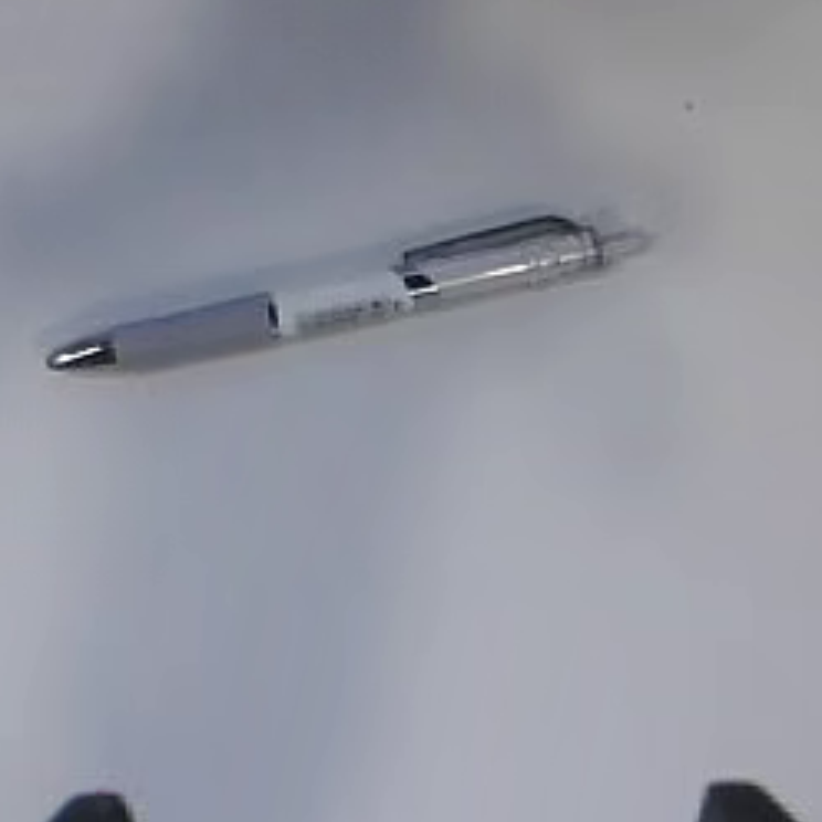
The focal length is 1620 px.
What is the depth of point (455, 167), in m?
0.411
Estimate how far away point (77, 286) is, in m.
0.399
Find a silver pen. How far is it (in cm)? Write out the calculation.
Pixel: (528, 256)
Edges: (55, 369), (626, 232)
Apparent span = sqrt((626 - 55)^2 + (369 - 232)^2) = 587 px
Real span ≈ 14.6 cm
Distance = focal length * real span / apparent span = 1620 * 14.6 / 587 = 40.3 cm
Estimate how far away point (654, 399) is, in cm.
40.9
